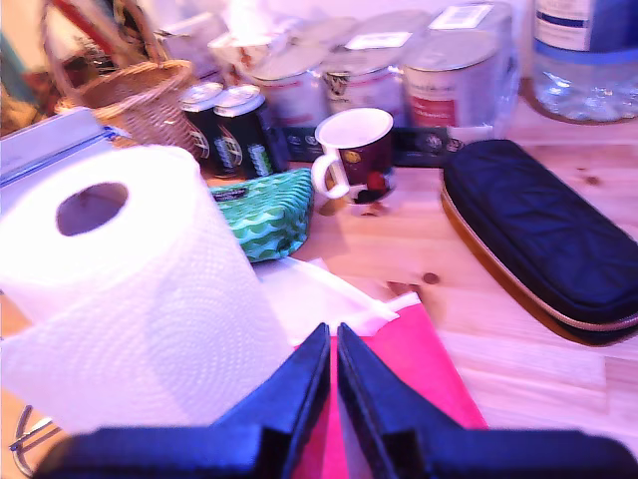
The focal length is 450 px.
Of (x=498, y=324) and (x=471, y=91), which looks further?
(x=471, y=91)

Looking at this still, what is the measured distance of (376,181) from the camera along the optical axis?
49.4 cm

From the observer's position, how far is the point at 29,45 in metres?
0.899

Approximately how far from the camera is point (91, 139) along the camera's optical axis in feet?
1.832

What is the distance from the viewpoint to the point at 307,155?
60.3cm

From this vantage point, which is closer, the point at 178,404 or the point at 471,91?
the point at 178,404

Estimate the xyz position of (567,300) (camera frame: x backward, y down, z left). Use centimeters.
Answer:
(-31.4, 4.1, -16.7)

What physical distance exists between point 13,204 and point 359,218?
41.2 centimetres

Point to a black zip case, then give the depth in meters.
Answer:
[538,234], 0.357 meters

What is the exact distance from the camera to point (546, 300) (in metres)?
0.329

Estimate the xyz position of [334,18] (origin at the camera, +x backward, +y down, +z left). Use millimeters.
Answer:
(-657, -324, -12)

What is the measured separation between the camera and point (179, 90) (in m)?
0.613

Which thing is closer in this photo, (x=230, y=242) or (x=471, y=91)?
(x=230, y=242)

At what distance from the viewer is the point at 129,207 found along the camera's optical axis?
192 millimetres

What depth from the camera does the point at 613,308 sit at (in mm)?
301

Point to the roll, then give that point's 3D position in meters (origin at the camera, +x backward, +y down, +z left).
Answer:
(130, 290), at (-0.166, 0.018, 0.072)

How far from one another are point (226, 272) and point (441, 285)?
0.800ft

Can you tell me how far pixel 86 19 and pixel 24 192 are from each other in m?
0.361

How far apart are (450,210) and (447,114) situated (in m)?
0.104

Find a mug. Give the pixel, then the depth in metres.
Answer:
[354, 151], 0.462 metres
